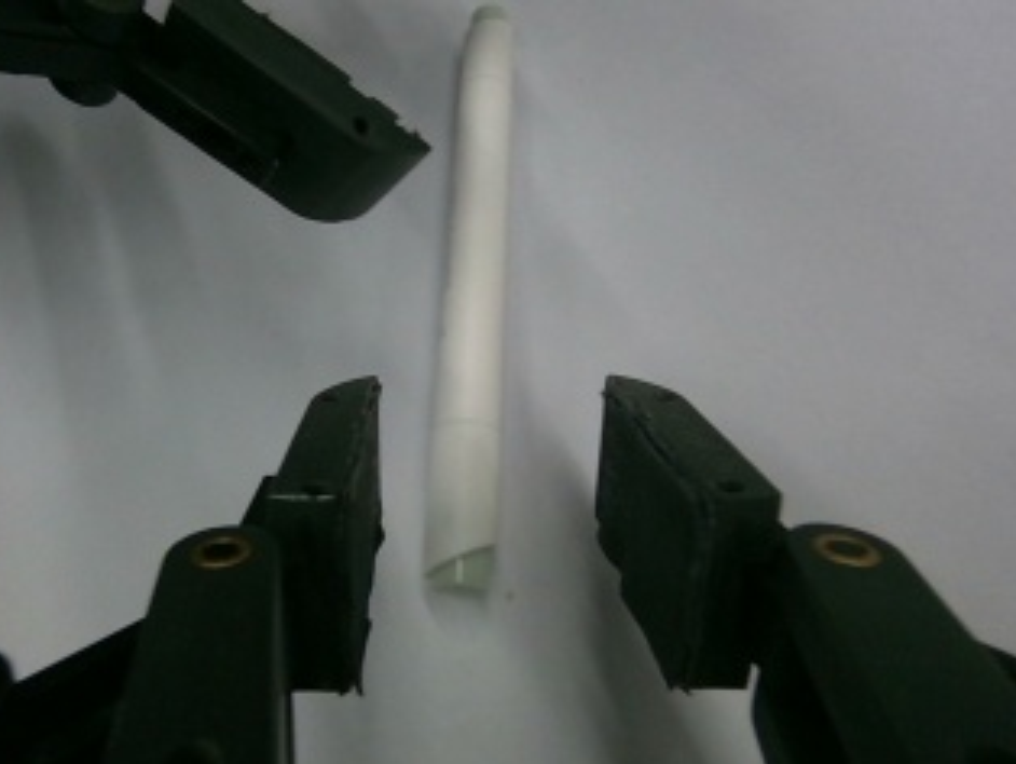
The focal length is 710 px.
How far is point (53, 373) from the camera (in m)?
0.157
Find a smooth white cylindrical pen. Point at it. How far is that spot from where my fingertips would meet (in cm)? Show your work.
Where the fingertips would meet: pixel (488, 429), depth ≈ 11.2 cm
Smooth white cylindrical pen: pixel (464, 454), depth ≈ 12.9 cm
Ahead = object depth - fingertip depth = 12.9 - 11.2 = 1.7 cm
Right of the fingertips ≈ -0.3 cm
Down from the fingertips ≈ 0.6 cm
Distance = sqrt(ahead^2 + right^2 + down^2) = sqrt(1.7^2 + (-0.3)^2 + 0.6^2) = 1.8 cm
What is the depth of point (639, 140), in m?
0.166
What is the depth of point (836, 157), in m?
0.155
